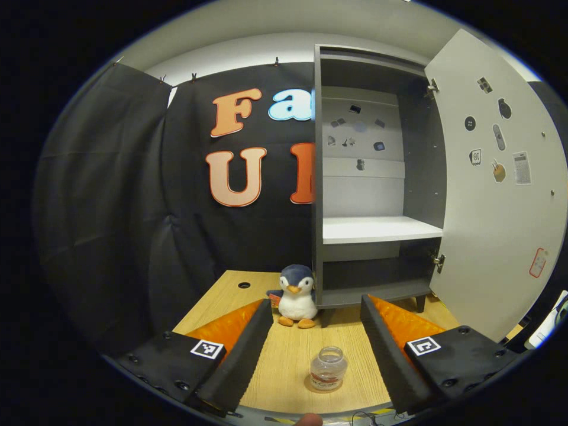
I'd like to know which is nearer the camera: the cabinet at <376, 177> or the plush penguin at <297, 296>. the plush penguin
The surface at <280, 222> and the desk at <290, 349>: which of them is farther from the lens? the surface at <280, 222>
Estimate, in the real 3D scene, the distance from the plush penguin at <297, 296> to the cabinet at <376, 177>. 56.3 cm
